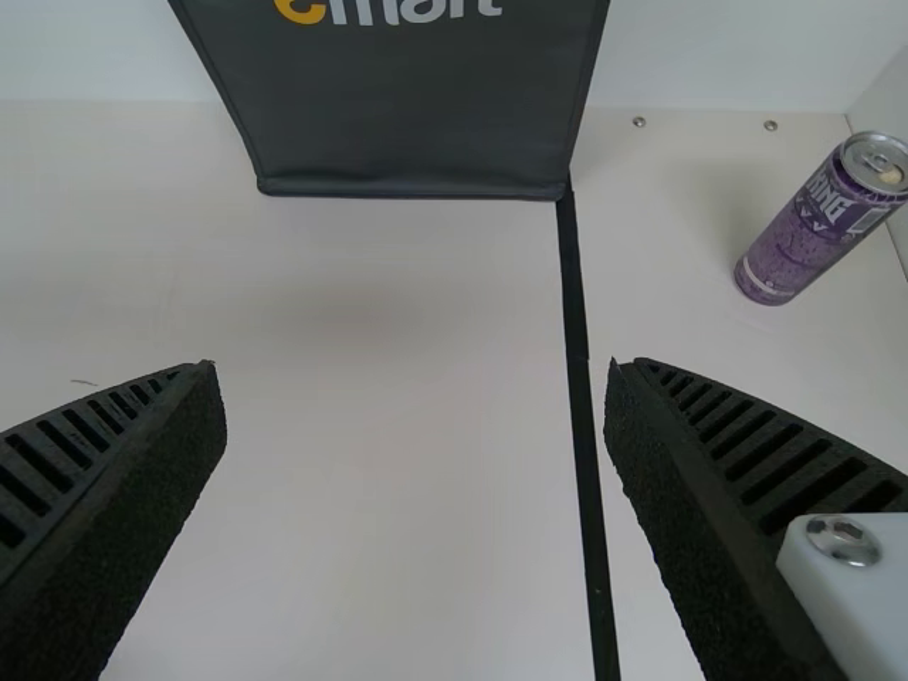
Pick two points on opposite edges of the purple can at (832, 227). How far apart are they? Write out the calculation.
Physical size: about 5.7 cm
Edges: (800, 190), (851, 249)
Size in pixels = sqrt((851 - 800)^2 + (249 - 190)^2) = 78 px
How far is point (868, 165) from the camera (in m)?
0.37
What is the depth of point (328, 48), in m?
0.39
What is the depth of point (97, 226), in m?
0.52
